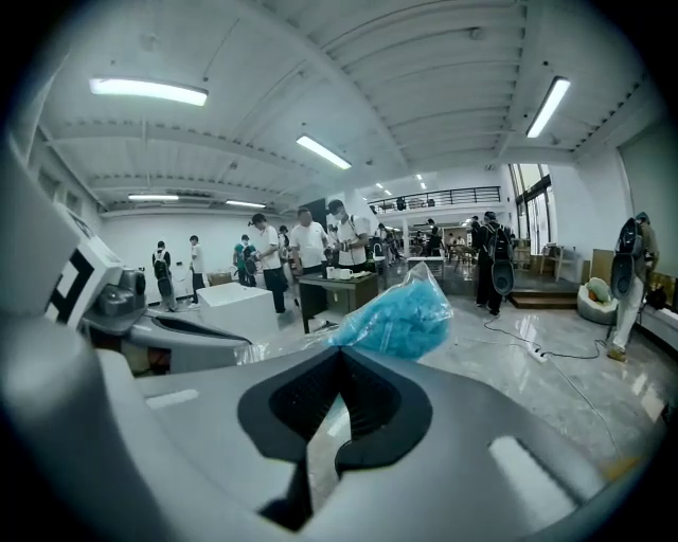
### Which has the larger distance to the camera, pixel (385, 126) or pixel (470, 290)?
Of pixel (385, 126) and pixel (470, 290), the camera is farther from pixel (470, 290).

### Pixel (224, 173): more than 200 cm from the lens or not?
yep

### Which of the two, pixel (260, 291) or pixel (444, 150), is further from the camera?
Given pixel (260, 291) and pixel (444, 150), the farther one from the lens is pixel (444, 150).

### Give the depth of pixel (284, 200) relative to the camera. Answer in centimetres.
The scene depth at pixel (284, 200) is 463 cm.

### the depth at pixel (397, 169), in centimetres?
The scene depth at pixel (397, 169) is 308 cm.

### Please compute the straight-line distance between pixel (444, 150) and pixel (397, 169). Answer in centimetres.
The 3D distance between pixel (444, 150) and pixel (397, 169) comes to 105 cm.

